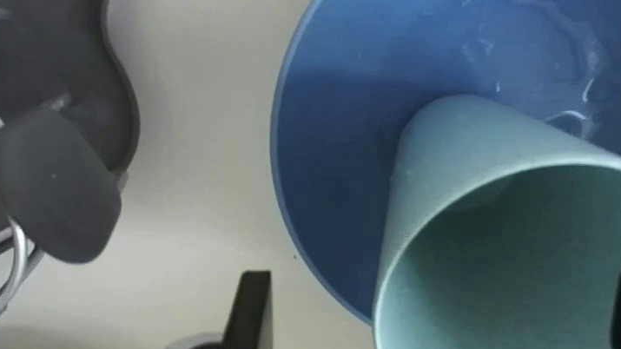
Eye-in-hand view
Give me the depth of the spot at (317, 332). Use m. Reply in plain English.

Maybe 0.32 m.

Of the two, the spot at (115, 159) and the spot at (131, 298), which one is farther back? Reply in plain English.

That would be the spot at (131, 298).

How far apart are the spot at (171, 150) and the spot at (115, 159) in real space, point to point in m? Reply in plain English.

About 0.03 m.

